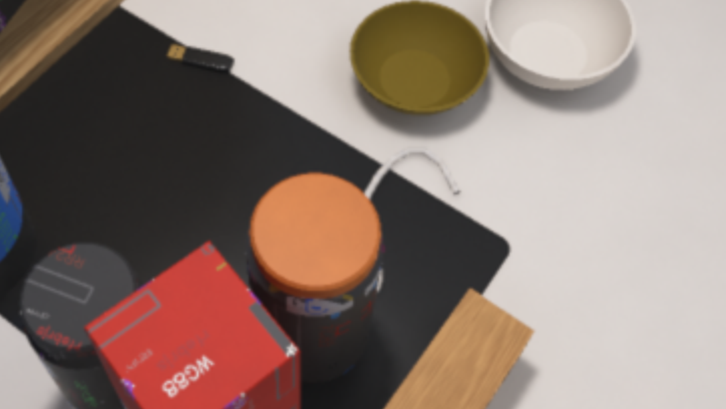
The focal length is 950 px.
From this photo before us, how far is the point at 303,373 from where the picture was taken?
0.60 m

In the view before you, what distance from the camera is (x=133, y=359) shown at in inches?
16.91

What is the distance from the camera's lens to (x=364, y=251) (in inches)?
19.96

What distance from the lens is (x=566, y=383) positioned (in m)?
0.64

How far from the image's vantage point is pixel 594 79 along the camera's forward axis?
707 millimetres

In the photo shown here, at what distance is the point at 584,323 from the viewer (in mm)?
657
